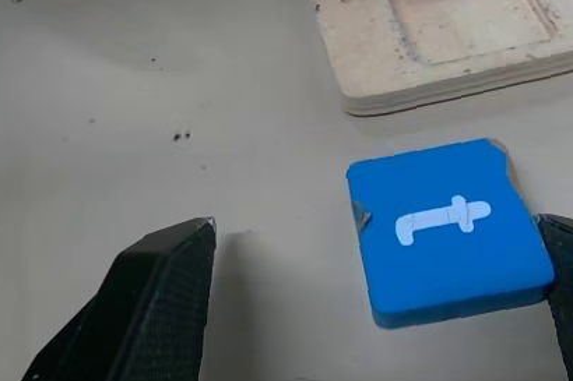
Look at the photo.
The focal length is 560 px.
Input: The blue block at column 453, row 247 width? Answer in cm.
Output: 3
